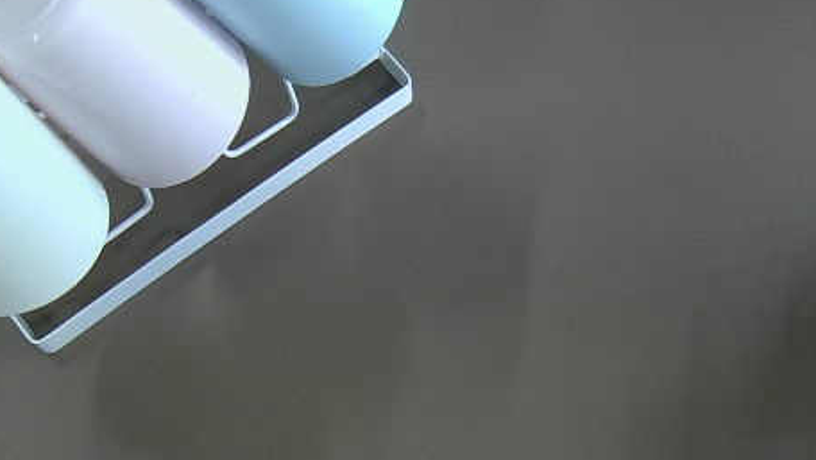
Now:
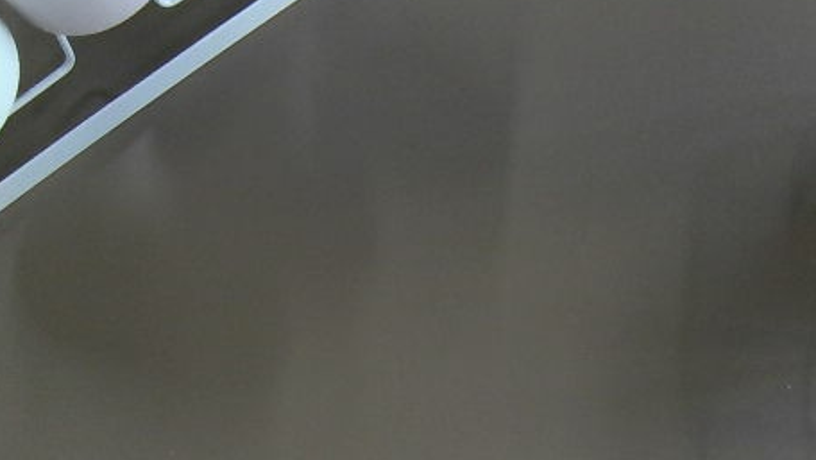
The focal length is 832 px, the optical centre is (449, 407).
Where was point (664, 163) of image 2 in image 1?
[668, 284]
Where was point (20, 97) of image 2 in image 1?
[108, 235]
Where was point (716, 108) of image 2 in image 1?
[714, 235]
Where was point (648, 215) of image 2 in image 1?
[654, 330]
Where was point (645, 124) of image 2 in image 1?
[649, 250]
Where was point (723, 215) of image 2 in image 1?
[723, 329]
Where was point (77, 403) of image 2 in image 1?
out of view
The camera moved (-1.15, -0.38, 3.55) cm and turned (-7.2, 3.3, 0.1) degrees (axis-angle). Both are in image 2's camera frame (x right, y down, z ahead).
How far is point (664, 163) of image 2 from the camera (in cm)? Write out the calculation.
Match in image 1: (668, 284)
Lens distortion: small
Corrected for the turn = (668, 284) rotated by (7.2, -3.3, -0.1) degrees = (622, 177)
Parallax in x = 622 − 664 = -42 px
Pixels from centre = 622 − 449 = 173 px
Depth = (focal length × move right − pixels from centre × move ahead) ÷ parallax = (832 × (-1.15) − 173 × 3.55) ÷ (-42) = (-956.8 − 614.15) ÷ (-42) = -1570.95 ÷ (-42) = 37.4 cm
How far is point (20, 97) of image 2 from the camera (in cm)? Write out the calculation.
Match in image 1: (108, 235)
Lens distortion: small
Corrected for the turn = (108, 235) rotated by (7.2, -3.3, -0.1) degrees = (37, 117)
Parallax in y = 117 − 97 = 20 px
Pixels from centre = 117 − 407 = -290 px
Depth = (focal length × move down − pixels from centre × move ahead) ÷ parallax = (832 × (-0.38) − (-290) × 3.55) ÷ 20 = (-316.16 − (-1029.5)) ÷ 20 = 713.34 ÷ 20 = 35.7 cm
